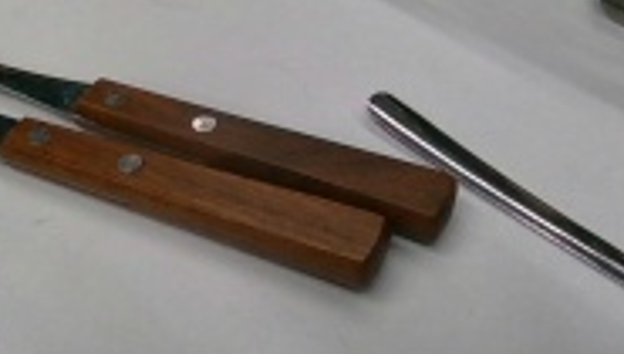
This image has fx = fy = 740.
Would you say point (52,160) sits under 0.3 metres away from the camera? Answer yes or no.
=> yes
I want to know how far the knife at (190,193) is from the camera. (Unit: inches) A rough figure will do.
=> Approximately 6 inches.
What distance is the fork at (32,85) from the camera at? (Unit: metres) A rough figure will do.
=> I'd say 0.20 metres.
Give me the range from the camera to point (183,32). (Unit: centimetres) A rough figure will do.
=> Somewhere near 22 centimetres.
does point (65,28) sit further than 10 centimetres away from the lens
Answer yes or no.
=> yes
